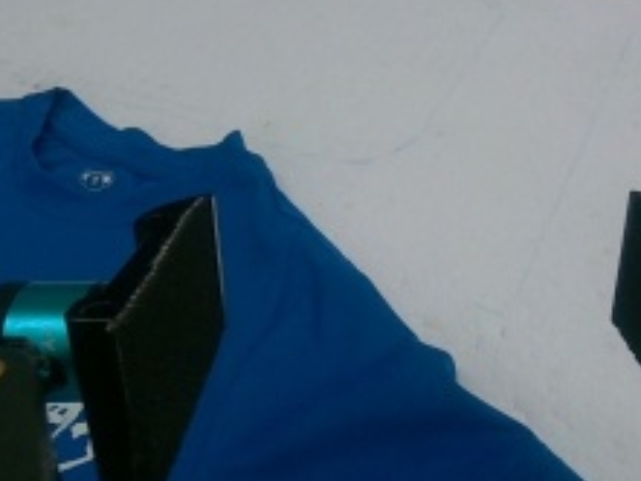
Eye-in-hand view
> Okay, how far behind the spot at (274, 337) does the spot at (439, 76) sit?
103 mm
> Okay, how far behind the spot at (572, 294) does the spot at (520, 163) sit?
50 mm
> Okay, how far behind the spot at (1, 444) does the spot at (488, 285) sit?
175 mm
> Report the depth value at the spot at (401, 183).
277 mm
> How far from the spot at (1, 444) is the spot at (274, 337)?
168 mm
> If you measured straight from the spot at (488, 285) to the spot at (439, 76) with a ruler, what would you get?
140 mm
